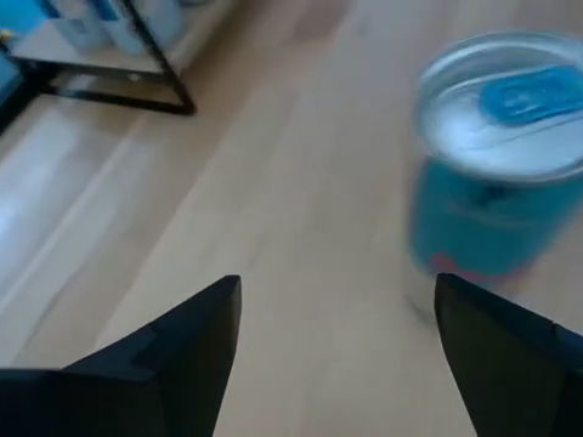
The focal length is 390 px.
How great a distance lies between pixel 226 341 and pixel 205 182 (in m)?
0.21

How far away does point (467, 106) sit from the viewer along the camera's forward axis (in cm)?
11.0

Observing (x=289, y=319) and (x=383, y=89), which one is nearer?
(x=289, y=319)

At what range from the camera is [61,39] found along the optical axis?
359 mm

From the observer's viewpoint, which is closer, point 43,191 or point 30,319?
point 30,319

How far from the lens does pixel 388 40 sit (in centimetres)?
32.4

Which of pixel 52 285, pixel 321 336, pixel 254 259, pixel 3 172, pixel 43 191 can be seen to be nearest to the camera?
pixel 321 336

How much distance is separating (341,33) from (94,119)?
0.774 feet

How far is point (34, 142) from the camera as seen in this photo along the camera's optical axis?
1.194ft

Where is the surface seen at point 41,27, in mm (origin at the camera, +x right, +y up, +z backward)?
(-241, 184, -380)

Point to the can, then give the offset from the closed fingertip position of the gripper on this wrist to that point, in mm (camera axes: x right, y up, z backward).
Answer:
[518,158], offset (47, 36, 9)

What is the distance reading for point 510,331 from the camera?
7.0 centimetres

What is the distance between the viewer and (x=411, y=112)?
0.916ft

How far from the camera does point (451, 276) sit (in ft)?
0.34

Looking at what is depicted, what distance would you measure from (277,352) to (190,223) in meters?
0.11

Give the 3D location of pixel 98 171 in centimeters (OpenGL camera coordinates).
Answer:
(-15.7, 3.8, -32.2)

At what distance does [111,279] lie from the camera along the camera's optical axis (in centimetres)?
26.4
